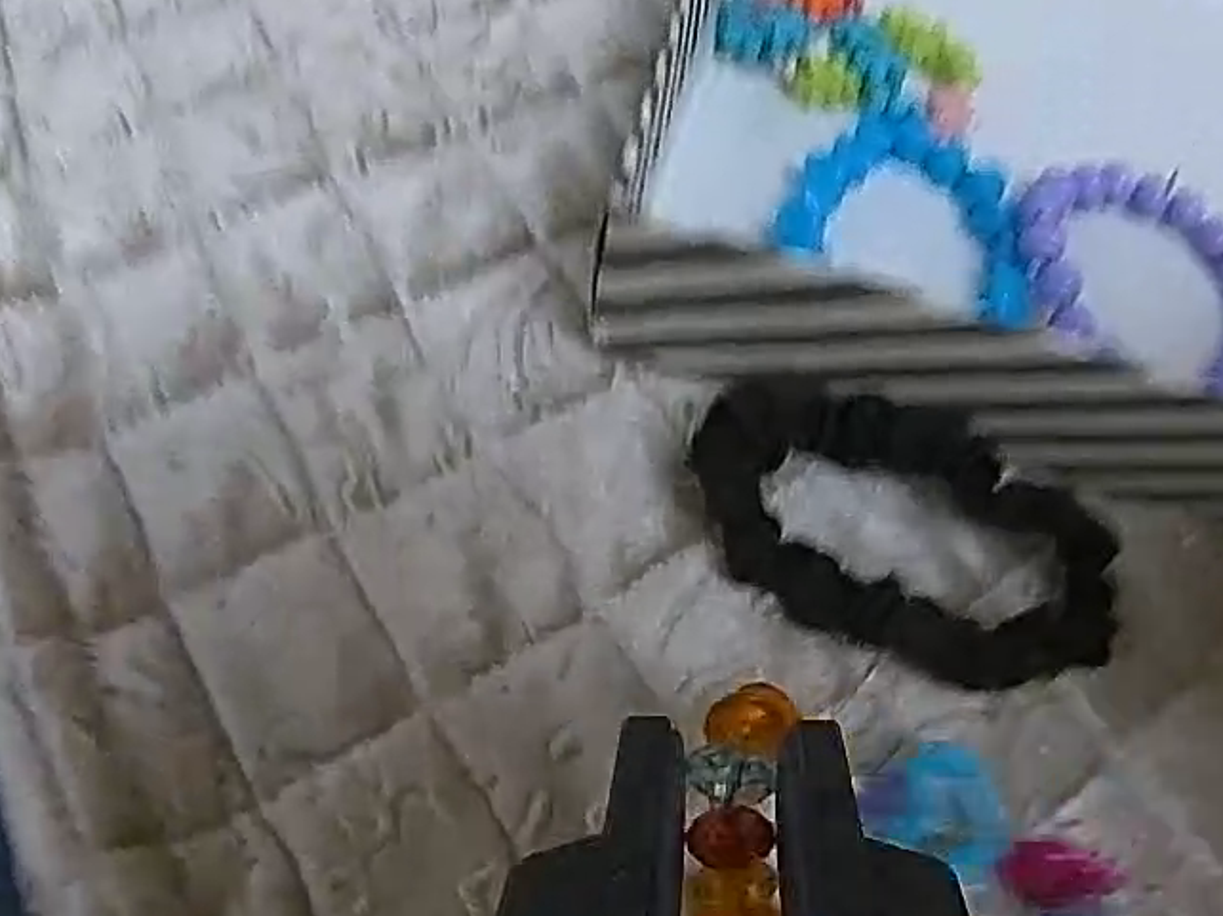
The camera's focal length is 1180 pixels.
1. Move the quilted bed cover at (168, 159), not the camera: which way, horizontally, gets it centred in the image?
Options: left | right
right
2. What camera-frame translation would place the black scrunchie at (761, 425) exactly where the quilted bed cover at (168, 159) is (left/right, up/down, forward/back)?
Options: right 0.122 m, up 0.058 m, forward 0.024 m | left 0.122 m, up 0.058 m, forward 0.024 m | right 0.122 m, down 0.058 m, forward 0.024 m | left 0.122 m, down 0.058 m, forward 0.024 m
left 0.122 m, up 0.058 m, forward 0.024 m
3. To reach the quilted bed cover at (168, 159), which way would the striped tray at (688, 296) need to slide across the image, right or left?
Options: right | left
left
